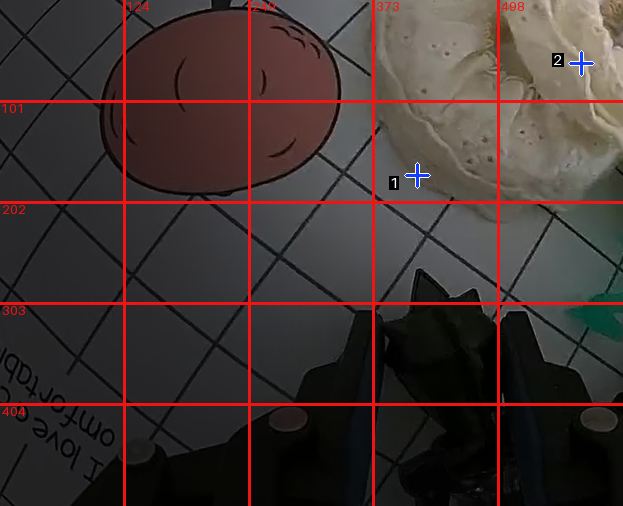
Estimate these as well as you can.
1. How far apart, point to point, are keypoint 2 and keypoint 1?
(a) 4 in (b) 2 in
b
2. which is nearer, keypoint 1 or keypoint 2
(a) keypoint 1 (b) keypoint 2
b
